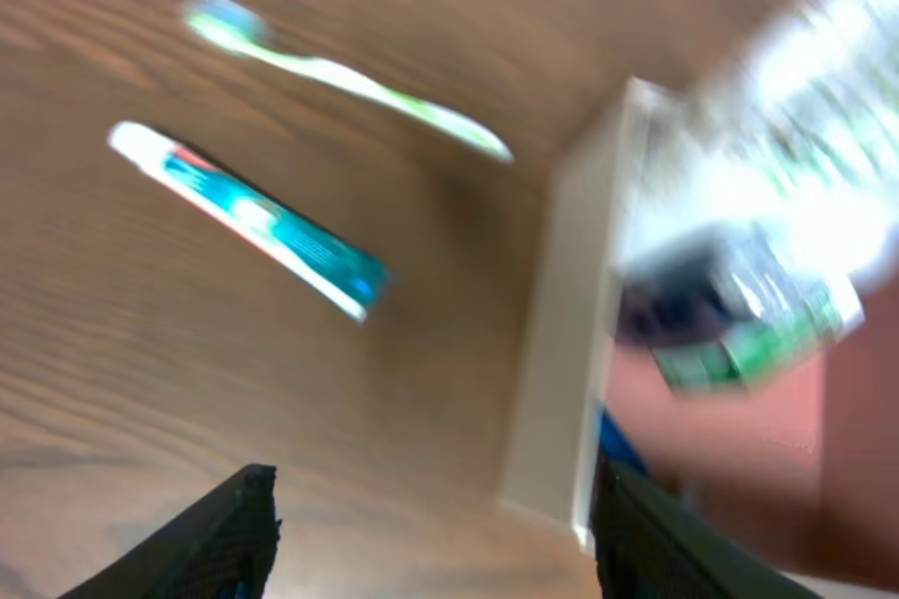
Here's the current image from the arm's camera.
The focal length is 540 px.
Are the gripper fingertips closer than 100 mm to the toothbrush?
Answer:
no
